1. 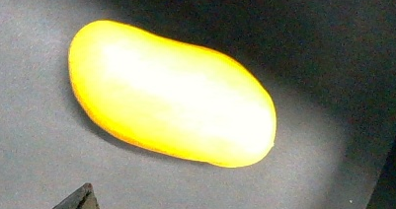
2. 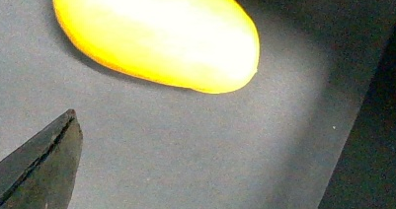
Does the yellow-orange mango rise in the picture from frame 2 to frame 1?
No
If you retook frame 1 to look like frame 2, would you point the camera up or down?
Down
